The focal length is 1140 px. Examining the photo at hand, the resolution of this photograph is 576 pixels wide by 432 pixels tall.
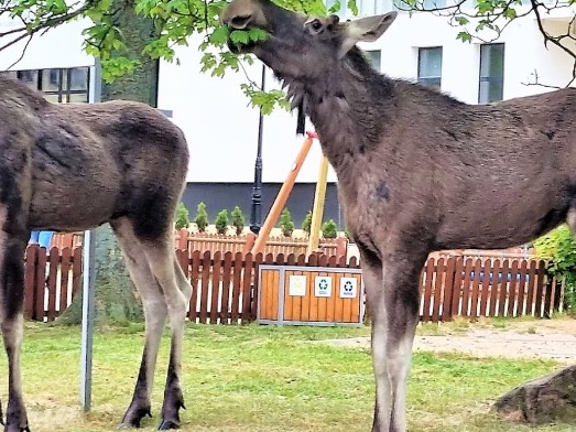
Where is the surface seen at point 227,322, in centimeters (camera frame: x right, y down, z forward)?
(-94, 165, 1778)

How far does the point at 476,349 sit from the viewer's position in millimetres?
14531

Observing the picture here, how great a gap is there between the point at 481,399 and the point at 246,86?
345 cm

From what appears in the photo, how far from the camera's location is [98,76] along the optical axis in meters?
9.57

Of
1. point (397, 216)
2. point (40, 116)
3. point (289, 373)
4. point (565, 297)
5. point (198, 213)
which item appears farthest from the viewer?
point (198, 213)

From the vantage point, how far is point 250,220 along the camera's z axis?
110 feet

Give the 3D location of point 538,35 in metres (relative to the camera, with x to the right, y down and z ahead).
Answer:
(6.66, -4.80, 30.13)

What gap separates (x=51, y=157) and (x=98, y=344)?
5.87m

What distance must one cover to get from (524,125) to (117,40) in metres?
2.68

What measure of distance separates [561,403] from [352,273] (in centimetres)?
907

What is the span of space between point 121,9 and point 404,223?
7.63 ft

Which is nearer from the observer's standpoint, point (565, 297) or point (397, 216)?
point (397, 216)

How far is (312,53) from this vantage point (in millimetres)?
6958

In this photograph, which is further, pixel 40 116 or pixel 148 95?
pixel 148 95

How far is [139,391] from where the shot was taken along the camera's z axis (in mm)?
8427

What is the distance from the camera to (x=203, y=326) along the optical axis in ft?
54.8

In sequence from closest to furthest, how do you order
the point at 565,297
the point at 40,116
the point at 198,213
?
the point at 40,116 → the point at 565,297 → the point at 198,213

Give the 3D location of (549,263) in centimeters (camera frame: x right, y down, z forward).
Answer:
(472, 87, 2043)

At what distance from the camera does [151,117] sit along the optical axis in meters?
8.86

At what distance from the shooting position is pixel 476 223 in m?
6.78

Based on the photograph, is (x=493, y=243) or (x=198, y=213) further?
(x=198, y=213)

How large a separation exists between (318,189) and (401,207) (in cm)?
1510

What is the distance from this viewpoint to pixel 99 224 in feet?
28.0
